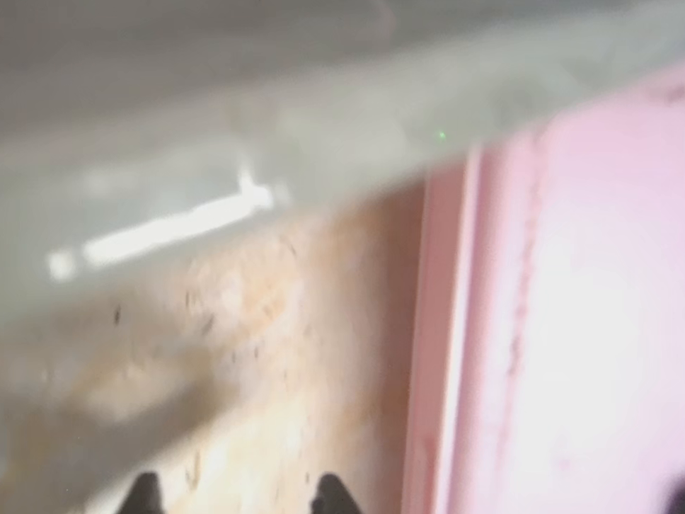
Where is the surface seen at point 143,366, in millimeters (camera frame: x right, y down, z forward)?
(-41, 21, 92)

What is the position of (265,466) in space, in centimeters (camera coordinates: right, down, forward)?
(-2.0, 4.9, 12.2)

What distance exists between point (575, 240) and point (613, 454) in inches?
2.12

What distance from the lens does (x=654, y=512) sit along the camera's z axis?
0.480ft

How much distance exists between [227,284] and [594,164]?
6.9 cm

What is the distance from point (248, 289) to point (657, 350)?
84 millimetres

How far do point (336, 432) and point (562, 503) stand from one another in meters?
0.050

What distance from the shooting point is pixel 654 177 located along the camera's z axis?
0.331 feet

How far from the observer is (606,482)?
0.128 metres

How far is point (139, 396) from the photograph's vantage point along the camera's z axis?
0.307 ft

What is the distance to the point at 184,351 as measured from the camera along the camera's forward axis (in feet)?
0.322

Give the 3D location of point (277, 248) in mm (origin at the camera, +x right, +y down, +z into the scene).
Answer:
(-15, -2, 106)

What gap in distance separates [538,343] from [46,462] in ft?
0.315

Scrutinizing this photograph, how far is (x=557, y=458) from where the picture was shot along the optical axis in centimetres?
11.8

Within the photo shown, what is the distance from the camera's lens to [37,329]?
0.076m

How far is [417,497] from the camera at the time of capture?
124mm

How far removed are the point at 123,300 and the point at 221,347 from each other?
2.6cm

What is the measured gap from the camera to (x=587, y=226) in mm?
97
